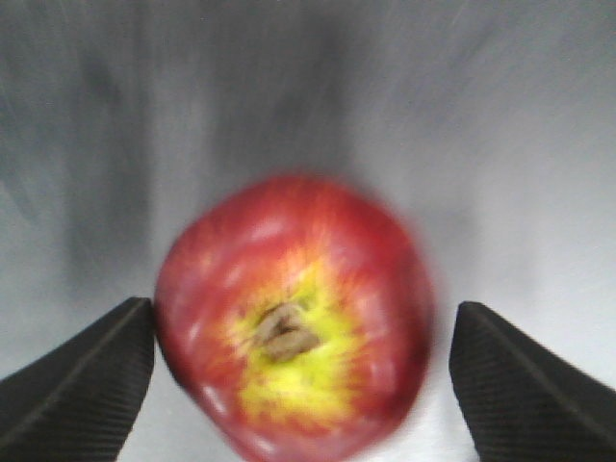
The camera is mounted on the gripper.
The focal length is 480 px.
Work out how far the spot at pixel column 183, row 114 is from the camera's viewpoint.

16.7 centimeters.

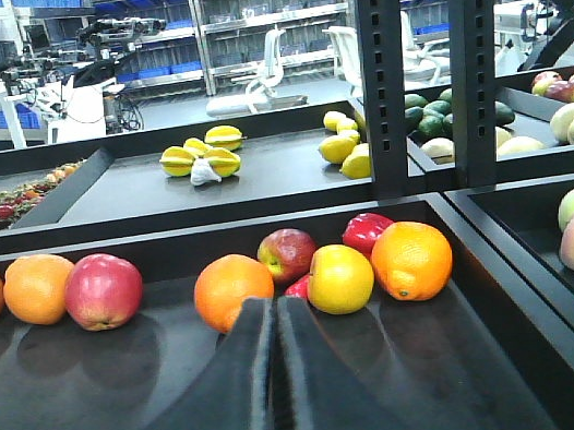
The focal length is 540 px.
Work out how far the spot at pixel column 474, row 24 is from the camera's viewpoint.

69.3 centimeters.

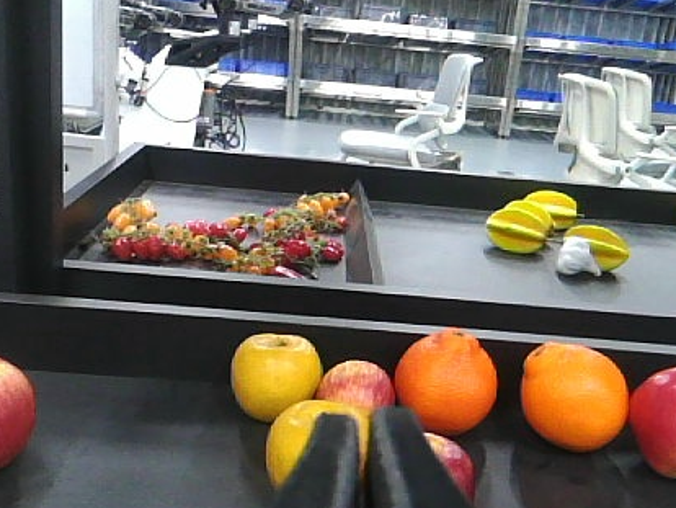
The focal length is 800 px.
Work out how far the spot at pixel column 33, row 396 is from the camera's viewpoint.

60.9 centimeters.

